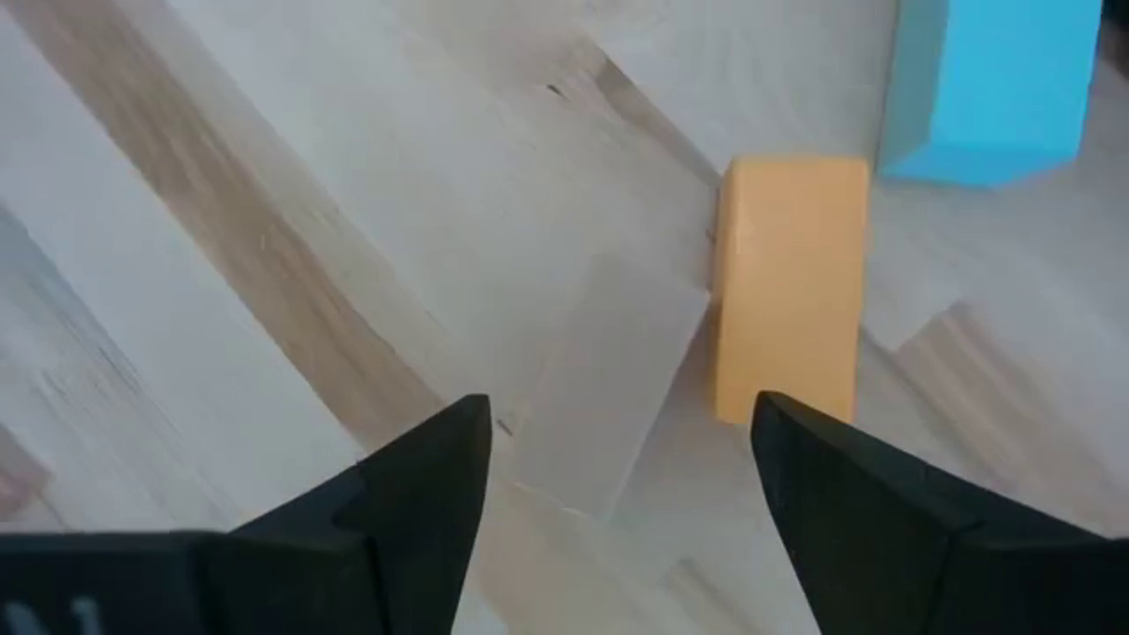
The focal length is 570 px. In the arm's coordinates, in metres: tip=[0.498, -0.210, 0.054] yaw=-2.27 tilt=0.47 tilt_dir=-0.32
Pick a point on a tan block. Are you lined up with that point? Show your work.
Tan block: pixel (600, 381)
Where the gripper would land: (635, 408)
Gap right in the picture ≈ -0.008 m
Gap up in the picture ≈ 0.006 m
Picture right, in the arm's axes = (cos(yaw), sin(yaw)) = (cos(-2.27), sin(-2.27)) = (-0.644, -0.765)
Picture up, in the arm's axes = (-sin(yaw), cos(yaw)) = (0.765, -0.644)
Move = gap right × picture right + gap up × picture up = -0.008 × (-0.644, -0.765) + 0.006 × (0.765, -0.644) = (0.010, 0.002) m
Target = tip + move = (0.498, -0.210) + (0.010, 0.002) = (0.508, -0.208) m
Length of the move = √(0.010² + 0.002²) = 0.010 m
Lined up (within 0.02 m)? 0.010 < 0.02, so yes
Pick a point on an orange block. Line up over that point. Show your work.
Orange block: pixel (789, 281)
Where the gripper would land: (635, 408)
Gap right in the picture ≈ 0.034 m
Gap up in the picture ≈ 0.029 m
Picture right, in the arm's axes = (cos(yaw), sin(yaw)) = (cos(-2.27), sin(-2.27)) = (-0.644, -0.765)
Picture up, in the arm's axes = (-sin(yaw), cos(yaw)) = (0.765, -0.644)
Move = gap right × picture right + gap up × picture up = 0.034 × (-0.644, -0.765) + 0.029 × (0.765, -0.644) = (0.000, -0.045) m
Target = tip + move = (0.498, -0.210) + (0.000, -0.045) = (0.498, -0.255) m
Length of the move = √(0.000² + (-0.045)²) = 0.045 m
Lined up already (within 0.02 m)? 0.045 ≥ 0.02, so no
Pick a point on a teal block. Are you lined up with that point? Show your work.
Teal block: pixel (988, 80)
Where the gripper would land: (635, 408)
Gap right in the picture ≈ 0.075 m
Gap up in the picture ≈ 0.069 m
Picture right, in the arm's axes = (cos(yaw), sin(yaw)) = (cos(-2.27), sin(-2.27)) = (-0.644, -0.765)
Picture up, in the arm's axes = (-sin(yaw), cos(yaw)) = (0.765, -0.644)
Move = gap right × picture right + gap up × picture up = 0.075 × (-0.644, -0.765) + 0.069 × (0.765, -0.644) = (0.004, -0.102) m
Target = tip + move = (0.498, -0.210) + (0.004, -0.102) = (0.502, -0.312) m
Length of the move = √(0.004² + (-0.102)²) = 0.102 m
Lined up (within 0.02 m)? 0.102 ≥ 0.02, so no
